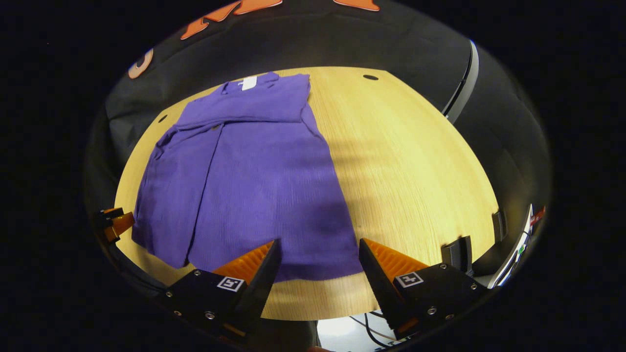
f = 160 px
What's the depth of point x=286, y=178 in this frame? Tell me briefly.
196mm.
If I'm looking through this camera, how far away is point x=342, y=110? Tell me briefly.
Approximately 288mm.
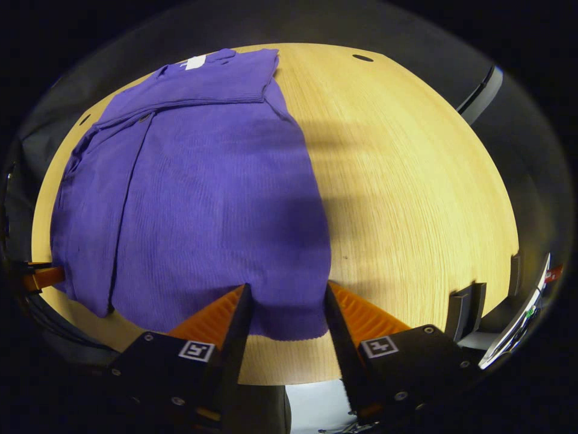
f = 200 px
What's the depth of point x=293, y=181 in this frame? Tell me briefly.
157mm.
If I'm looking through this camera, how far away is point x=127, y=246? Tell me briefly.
Approximately 130mm.
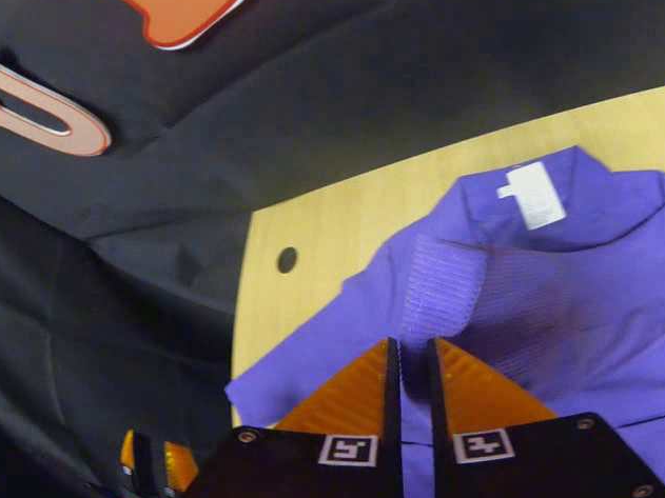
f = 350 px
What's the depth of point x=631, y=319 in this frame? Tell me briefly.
234mm.
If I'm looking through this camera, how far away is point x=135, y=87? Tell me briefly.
Approximately 272mm.
